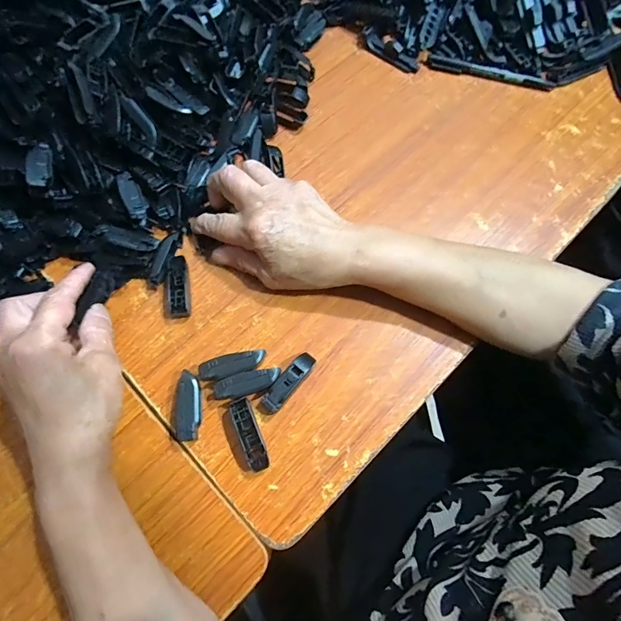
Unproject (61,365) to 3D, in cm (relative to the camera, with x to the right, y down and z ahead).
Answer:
(-16.1, 3.5, 25.5)

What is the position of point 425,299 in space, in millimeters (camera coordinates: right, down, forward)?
(94, -9, 321)

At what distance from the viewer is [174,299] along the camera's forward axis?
34.0 cm

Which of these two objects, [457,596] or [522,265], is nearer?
[457,596]

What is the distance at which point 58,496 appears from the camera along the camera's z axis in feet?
0.789

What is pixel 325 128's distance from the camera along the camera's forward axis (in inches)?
16.45

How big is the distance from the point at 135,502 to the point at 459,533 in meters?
0.263

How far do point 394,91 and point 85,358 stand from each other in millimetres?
404

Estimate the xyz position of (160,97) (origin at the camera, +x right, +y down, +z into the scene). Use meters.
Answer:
(-0.139, -0.197, 0.364)

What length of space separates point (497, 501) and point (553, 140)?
359mm

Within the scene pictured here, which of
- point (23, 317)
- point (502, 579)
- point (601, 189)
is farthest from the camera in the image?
point (601, 189)

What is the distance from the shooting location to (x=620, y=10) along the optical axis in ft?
1.485

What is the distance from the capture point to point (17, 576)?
0.294 meters

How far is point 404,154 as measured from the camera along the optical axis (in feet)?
1.332

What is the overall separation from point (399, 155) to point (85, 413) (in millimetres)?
363

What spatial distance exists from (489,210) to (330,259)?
0.603 ft

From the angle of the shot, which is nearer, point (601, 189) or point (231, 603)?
point (231, 603)

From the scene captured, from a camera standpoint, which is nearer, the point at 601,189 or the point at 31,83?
the point at 31,83

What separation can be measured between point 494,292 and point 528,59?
0.296 meters

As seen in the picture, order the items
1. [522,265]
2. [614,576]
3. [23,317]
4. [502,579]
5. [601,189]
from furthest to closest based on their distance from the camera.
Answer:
[601,189]
[522,265]
[23,317]
[502,579]
[614,576]

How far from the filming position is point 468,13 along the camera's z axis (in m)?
0.427

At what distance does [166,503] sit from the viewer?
12.09 inches

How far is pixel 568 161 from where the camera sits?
0.402 meters
